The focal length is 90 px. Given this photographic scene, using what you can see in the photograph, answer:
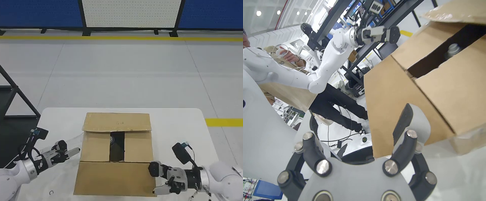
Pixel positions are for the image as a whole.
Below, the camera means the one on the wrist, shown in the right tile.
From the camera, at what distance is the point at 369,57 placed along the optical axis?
2.362m

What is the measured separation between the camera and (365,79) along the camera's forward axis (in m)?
0.310

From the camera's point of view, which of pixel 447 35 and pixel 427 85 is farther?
pixel 447 35

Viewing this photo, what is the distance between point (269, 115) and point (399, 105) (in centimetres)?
40.8

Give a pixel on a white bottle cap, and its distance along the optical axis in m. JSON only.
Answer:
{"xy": [453, 49], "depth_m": 0.180}

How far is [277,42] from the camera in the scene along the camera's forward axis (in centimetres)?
344.4

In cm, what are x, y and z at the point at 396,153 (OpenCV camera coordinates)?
(2.4, 3.5, 6.3)

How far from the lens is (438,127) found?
11.3 centimetres

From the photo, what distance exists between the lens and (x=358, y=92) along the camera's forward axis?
5.461 ft

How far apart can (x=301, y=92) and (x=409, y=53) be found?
31.98 inches

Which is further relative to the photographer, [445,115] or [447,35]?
[447,35]

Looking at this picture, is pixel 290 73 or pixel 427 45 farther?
pixel 290 73

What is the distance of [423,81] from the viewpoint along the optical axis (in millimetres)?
152

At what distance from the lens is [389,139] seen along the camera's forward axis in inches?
6.04

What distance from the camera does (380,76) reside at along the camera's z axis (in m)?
0.263

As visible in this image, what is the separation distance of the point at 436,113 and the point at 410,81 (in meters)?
0.081

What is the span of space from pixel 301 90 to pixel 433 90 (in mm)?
863

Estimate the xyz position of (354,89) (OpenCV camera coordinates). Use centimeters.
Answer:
(-14.6, -20.4, 163.0)
